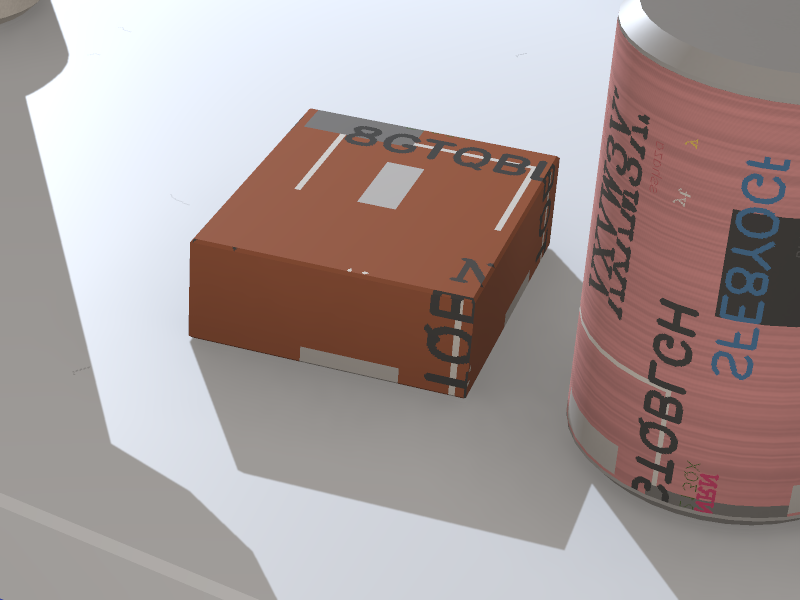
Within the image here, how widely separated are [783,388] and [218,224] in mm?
150

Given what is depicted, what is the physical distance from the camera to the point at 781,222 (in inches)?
16.04

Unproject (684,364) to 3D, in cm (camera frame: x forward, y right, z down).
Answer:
(43.0, 6.1, 1.4)

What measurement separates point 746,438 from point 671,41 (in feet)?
0.292

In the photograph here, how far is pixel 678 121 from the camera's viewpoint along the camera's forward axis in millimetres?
408

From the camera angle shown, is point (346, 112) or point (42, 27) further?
point (42, 27)

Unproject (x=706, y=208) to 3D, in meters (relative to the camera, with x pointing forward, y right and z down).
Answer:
(0.411, 0.063, -0.019)

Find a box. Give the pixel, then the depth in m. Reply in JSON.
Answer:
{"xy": [375, 251], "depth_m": 0.491}

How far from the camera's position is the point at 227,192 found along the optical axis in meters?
0.576

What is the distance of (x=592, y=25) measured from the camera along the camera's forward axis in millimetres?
708

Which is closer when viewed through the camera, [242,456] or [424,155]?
[242,456]

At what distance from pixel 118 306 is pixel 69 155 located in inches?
3.54

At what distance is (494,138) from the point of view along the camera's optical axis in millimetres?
620

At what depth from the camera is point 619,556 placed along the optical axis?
437 mm

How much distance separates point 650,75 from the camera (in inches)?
16.17

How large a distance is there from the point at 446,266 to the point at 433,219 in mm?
25

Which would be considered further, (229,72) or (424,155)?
(229,72)

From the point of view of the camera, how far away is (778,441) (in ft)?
1.424
